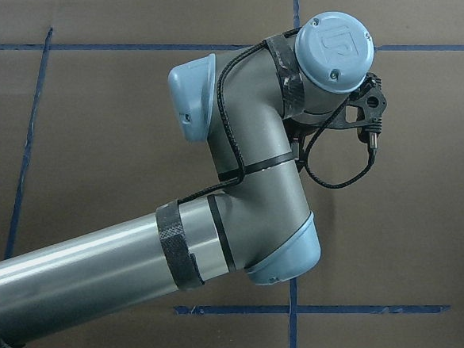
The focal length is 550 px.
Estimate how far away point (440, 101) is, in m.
0.86
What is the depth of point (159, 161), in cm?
82.8
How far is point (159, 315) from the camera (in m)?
0.76
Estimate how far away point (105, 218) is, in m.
0.80
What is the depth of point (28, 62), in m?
0.89
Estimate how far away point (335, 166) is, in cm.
82.8
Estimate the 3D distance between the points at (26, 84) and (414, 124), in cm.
60.8
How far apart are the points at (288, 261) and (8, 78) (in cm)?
62.1
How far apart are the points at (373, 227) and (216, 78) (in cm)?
39.4
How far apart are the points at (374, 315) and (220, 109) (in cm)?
41.2
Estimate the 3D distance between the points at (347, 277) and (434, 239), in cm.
13.5
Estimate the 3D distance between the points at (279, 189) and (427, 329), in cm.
38.1
